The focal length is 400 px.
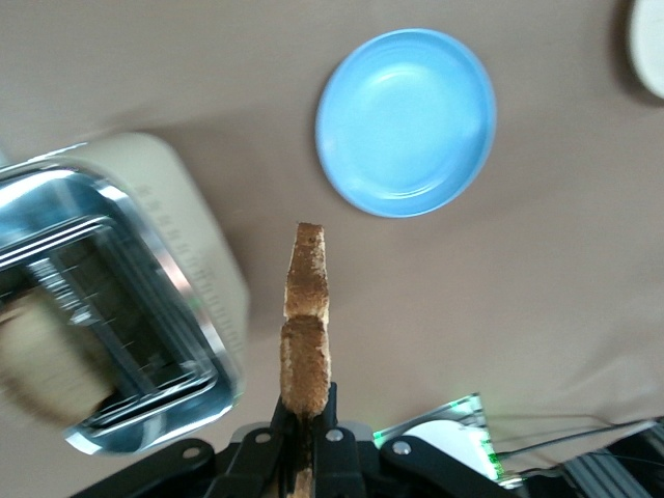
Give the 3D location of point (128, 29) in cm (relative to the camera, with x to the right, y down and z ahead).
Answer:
(-19.8, -21.4, 38.1)

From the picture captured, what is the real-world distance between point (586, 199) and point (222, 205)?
1.567ft

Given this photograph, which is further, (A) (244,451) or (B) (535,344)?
(B) (535,344)

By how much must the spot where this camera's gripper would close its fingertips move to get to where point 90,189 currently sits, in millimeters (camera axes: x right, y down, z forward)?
(-148, -104, 94)

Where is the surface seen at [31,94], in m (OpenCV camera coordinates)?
(-0.295, -0.154, 0.388)

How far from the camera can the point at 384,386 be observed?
1.985 ft

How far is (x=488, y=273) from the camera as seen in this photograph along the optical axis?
0.559 meters

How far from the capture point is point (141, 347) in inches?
13.09

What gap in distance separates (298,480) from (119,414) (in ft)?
0.899

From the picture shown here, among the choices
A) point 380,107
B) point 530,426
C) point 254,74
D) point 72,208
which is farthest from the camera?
point 530,426

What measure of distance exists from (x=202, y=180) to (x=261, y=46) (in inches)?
6.03

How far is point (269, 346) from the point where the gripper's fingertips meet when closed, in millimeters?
393

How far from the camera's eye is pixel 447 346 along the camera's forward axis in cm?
59.5

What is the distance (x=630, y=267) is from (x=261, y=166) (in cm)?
55.8

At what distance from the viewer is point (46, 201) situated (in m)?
0.256

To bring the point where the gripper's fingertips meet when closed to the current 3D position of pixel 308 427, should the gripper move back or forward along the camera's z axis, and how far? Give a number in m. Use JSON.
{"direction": "back", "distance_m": 0.034}

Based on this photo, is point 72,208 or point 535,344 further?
point 535,344

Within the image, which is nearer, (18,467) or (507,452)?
(18,467)

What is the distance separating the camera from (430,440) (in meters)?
0.613

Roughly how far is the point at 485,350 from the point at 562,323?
5.13 inches

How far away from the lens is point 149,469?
103 millimetres

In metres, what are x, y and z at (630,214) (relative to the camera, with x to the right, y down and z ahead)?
(0.417, -0.055, 0.563)

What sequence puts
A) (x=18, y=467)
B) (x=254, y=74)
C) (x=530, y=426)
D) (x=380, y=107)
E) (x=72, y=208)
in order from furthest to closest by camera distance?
(x=530, y=426) > (x=18, y=467) > (x=380, y=107) > (x=254, y=74) > (x=72, y=208)

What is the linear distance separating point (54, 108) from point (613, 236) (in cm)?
71.1

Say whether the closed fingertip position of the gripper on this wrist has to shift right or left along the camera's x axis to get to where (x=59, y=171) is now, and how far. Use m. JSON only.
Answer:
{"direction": "left", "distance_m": 0.164}

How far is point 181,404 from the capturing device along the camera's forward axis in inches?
13.33

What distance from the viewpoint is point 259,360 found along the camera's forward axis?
1.804 ft
